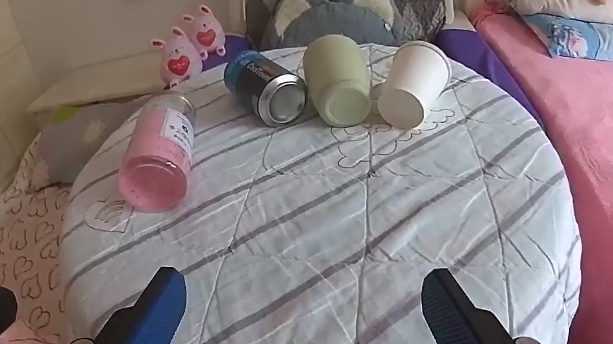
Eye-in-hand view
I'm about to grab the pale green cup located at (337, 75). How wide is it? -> Approximately 70 millimetres.
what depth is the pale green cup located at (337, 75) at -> Approximately 377 millimetres.
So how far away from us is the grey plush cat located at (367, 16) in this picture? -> Approximately 984 millimetres.
